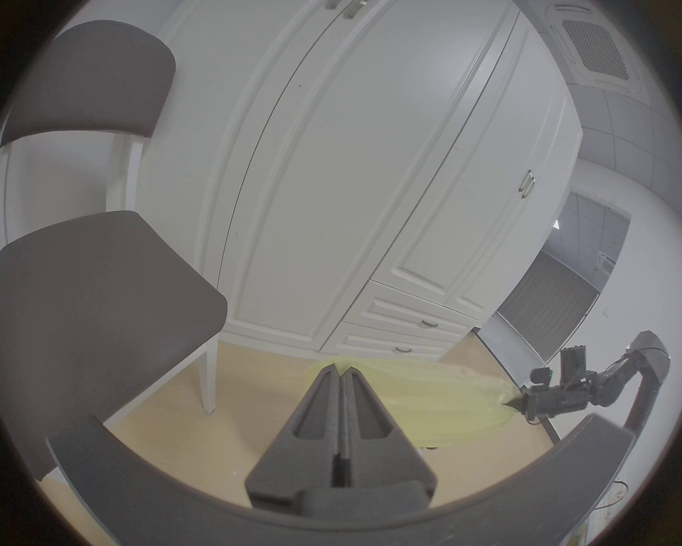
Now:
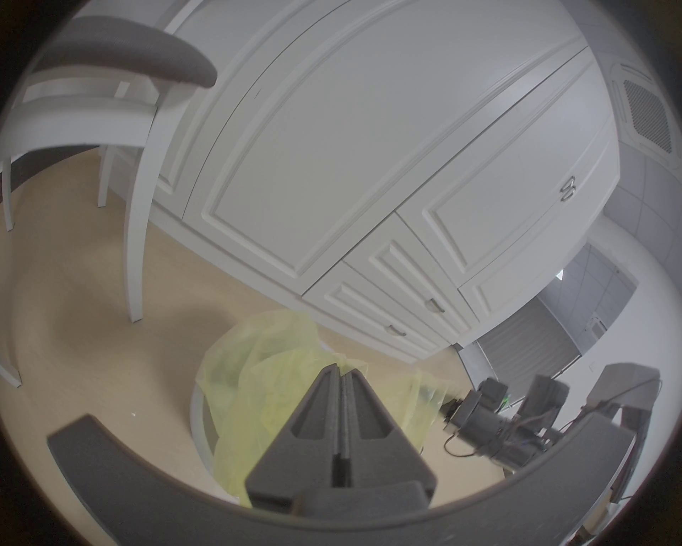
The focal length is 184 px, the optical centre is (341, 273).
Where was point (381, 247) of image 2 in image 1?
[368, 304]
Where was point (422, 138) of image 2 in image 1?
[374, 223]
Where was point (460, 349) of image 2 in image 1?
[478, 330]
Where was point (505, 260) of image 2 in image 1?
[479, 269]
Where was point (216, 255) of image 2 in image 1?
[247, 341]
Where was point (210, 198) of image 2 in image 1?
[230, 309]
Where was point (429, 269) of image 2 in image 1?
[412, 304]
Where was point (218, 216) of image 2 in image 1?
[240, 318]
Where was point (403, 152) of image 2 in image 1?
[362, 239]
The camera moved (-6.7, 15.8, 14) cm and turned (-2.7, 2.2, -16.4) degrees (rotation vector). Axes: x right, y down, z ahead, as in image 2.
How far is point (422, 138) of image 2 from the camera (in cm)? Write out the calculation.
In image 1: (374, 223)
Lens distortion: too large to triangulate
Depth ≈ 30.9 cm
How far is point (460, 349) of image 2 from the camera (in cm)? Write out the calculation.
In image 1: (478, 330)
Lens distortion: too large to triangulate
Depth ≈ 208.5 cm
